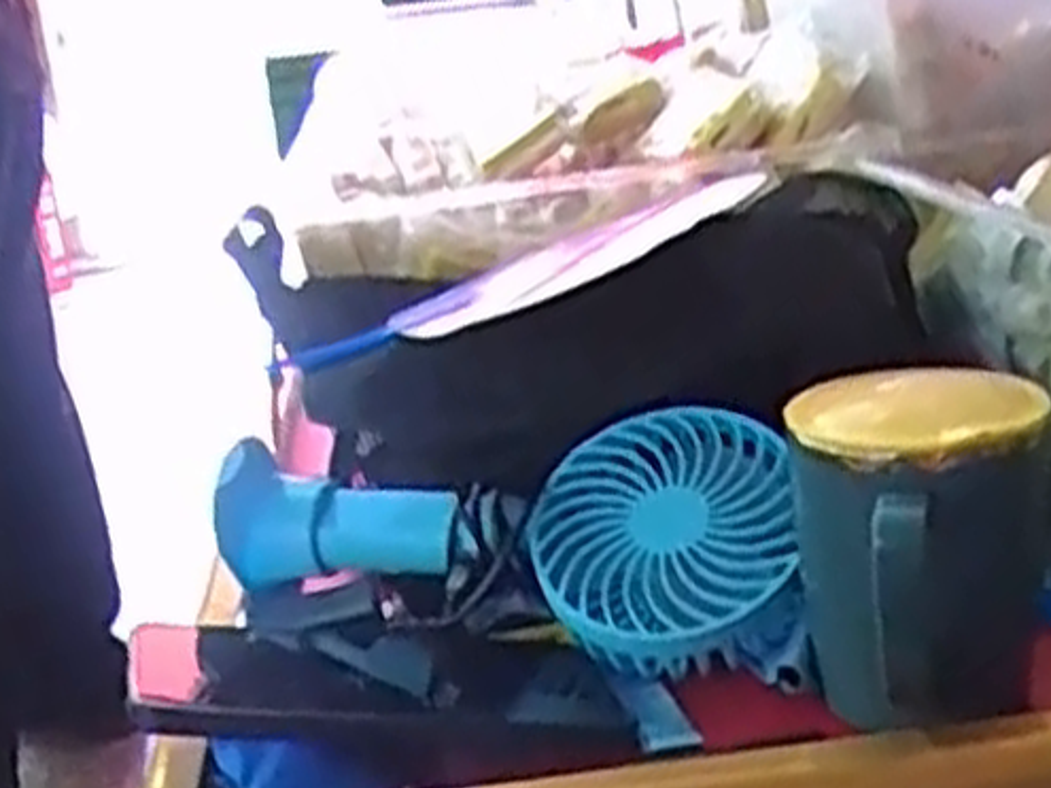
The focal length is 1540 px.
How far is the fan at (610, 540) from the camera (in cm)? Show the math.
Edges: (212, 507), (797, 552)
Physical size ≈ 22.4 cm
Size in pixels = √((797 - 212)² + (552 - 507)²) = 587 px
Distance from the camera = focal length · physical size / size in pixels = 1540 · 22.4 / 587 = 58.8 cm
